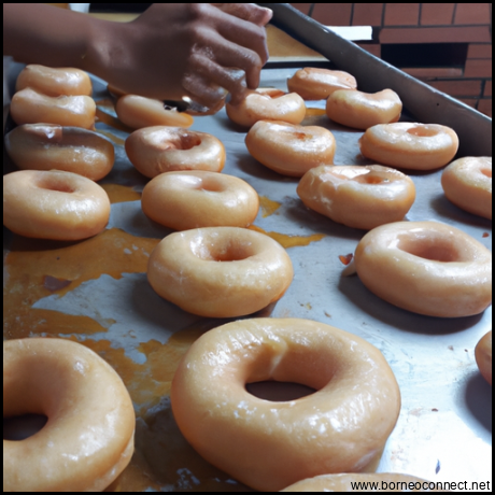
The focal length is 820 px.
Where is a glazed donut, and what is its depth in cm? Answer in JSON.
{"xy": [285, 424], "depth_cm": 30.6}
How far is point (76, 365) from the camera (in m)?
0.321
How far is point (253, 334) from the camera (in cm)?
34.8
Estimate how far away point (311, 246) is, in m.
0.442
